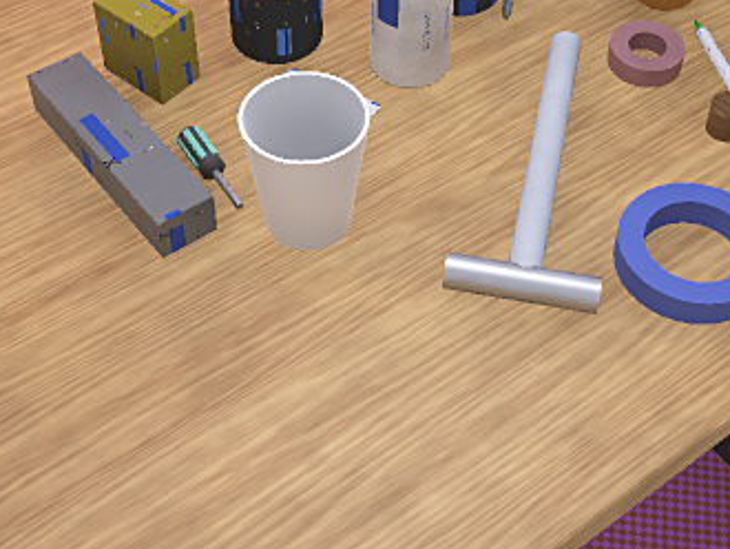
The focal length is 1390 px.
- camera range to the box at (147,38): 106.4cm.
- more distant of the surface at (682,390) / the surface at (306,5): The surface at (306,5).
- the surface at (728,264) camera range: 101.3cm.
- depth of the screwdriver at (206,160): 104.9cm.
